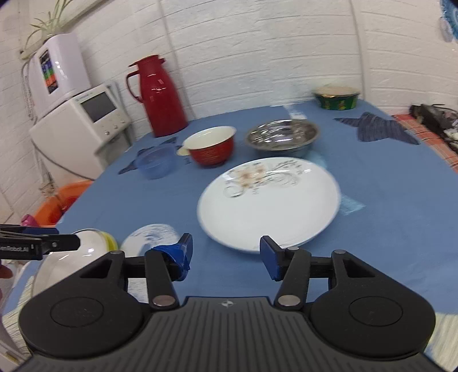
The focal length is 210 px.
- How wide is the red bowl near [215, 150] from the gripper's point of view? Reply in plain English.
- 8.3 centimetres wide.
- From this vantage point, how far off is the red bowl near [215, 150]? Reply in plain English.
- I'd estimate 37.9 centimetres.
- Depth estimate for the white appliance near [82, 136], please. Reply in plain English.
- About 61.6 centimetres.
